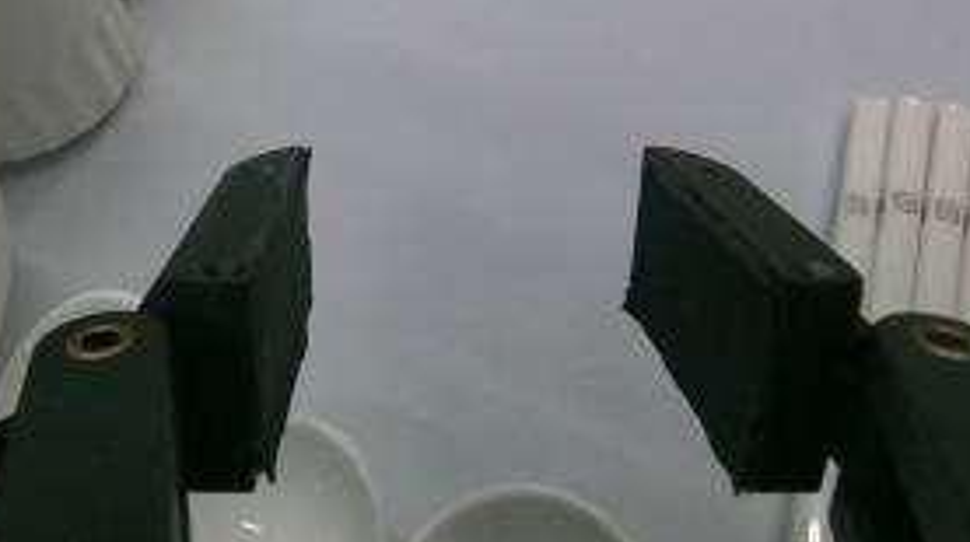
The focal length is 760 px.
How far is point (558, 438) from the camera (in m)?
0.145
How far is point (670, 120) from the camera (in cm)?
18.6
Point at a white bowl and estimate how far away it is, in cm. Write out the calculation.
Pixel: (520, 533)
Edge pixels: (421, 531), (621, 531)
Span in pixels = 621 − 421 = 200 px
Real span ≈ 3.1 cm
Depth = focal length × real span ÷ span in pixels = 760 × 3.1 ÷ 200 = 11.8 cm
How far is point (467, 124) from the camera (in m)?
0.192
